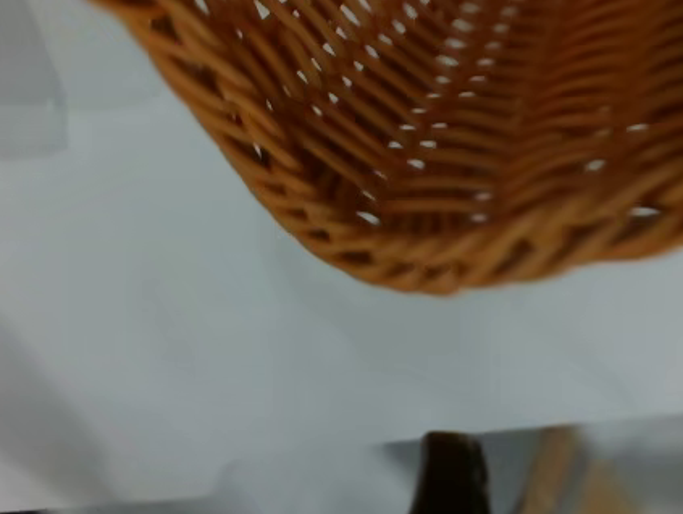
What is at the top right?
A woven basket
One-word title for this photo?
Basketry
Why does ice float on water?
Ice floats because it is less dense than liquid water.
How distant is the brown basket at column 517, row 50 from the spot at column 244, row 194 in cm? Reply in plain English.
Straight-line distance, the spot at column 244, row 194 to the brown basket at column 517, row 50: 14.9 cm.
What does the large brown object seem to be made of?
Wicker
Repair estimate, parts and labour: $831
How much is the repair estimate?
$831
